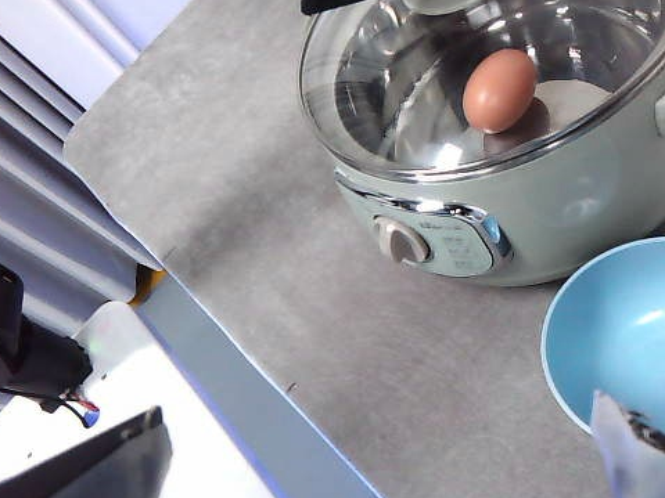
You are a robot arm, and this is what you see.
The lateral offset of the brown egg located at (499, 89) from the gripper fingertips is 0.070 metres to the right.
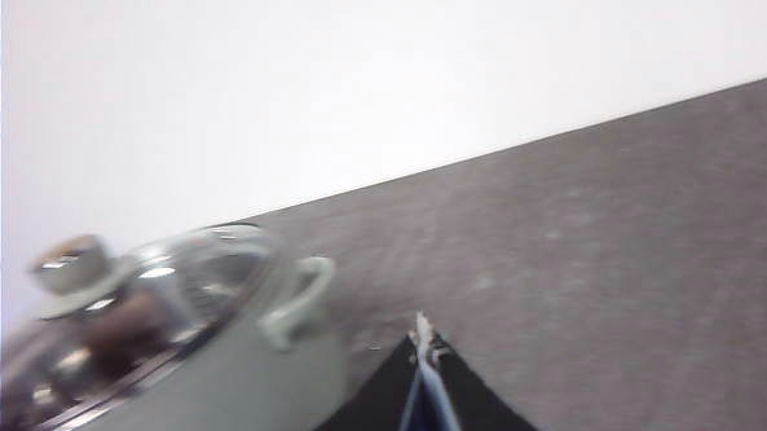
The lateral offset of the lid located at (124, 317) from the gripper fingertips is 0.198 metres to the left.
